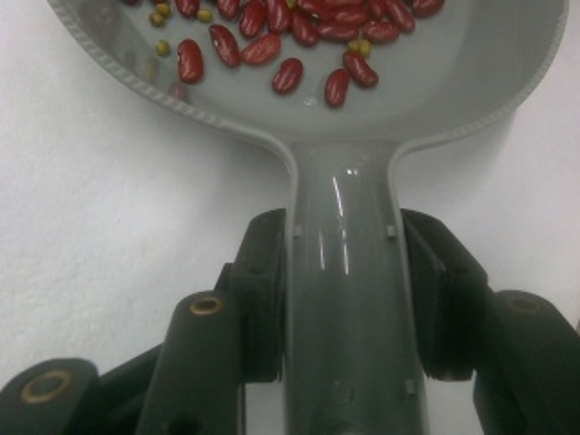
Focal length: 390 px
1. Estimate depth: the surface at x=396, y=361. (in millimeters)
About 73 mm
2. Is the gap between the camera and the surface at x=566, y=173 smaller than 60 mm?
No
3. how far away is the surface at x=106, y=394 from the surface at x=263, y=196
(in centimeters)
About 7.8 cm
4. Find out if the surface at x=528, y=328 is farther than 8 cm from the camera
No
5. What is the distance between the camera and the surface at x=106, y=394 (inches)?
About 2.4 in
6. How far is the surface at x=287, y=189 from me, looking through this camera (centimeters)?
About 13.0 cm
